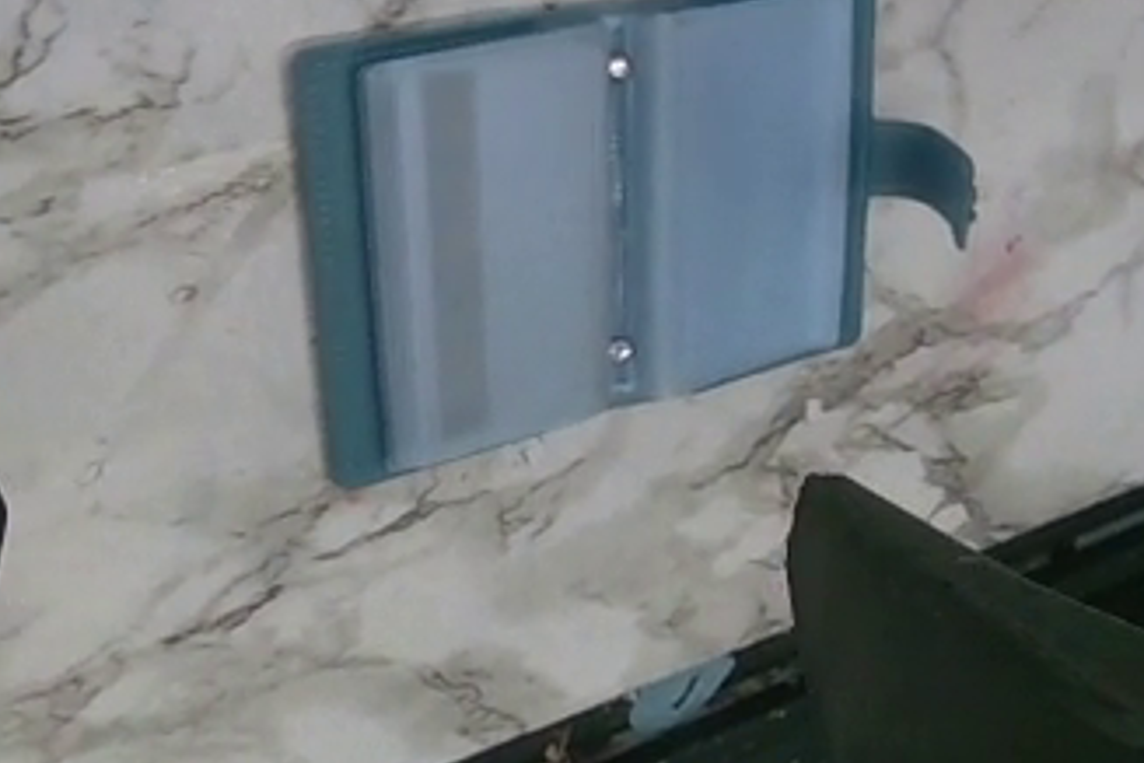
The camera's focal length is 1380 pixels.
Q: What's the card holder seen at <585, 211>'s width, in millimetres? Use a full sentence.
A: The width across the card holder seen at <585, 211> works out to 99 millimetres.
